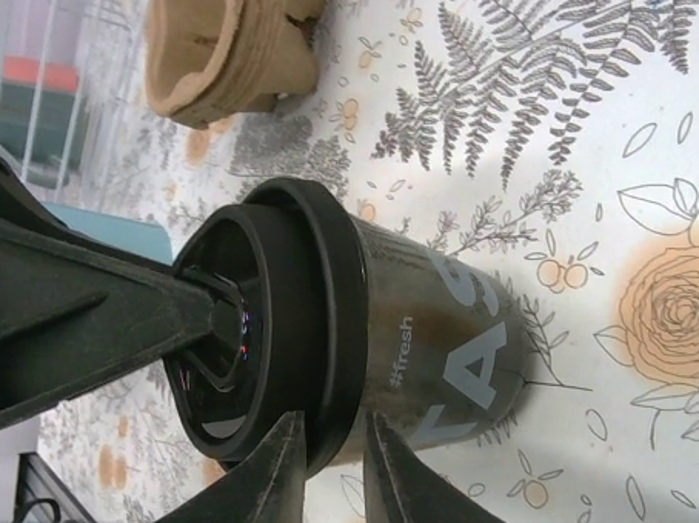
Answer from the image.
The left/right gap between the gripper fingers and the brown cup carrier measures 0.051 meters to the left.
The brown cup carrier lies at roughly 0.274 meters from the camera.
